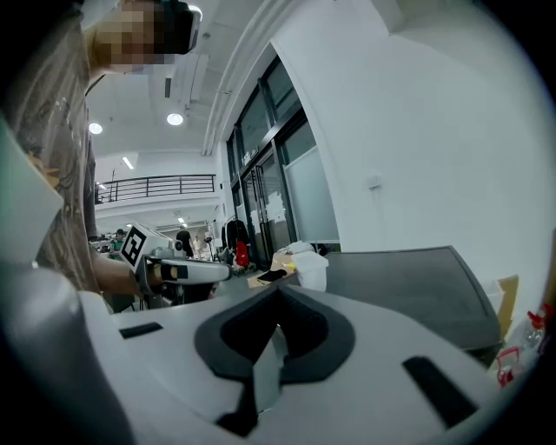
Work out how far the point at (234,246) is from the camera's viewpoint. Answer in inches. 121.1 in.
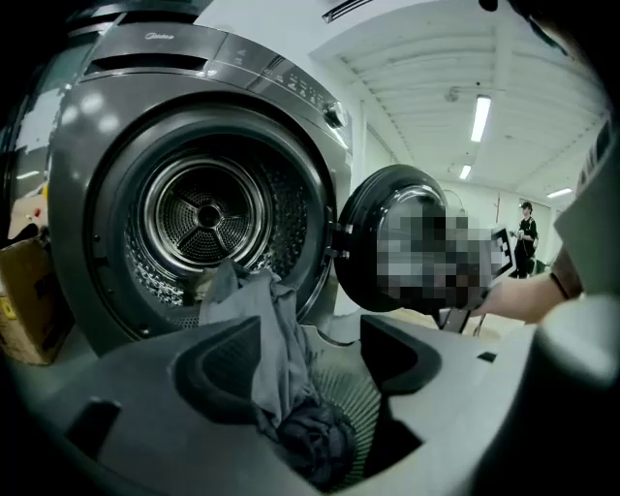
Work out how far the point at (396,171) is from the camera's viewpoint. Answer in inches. 12.9 in.
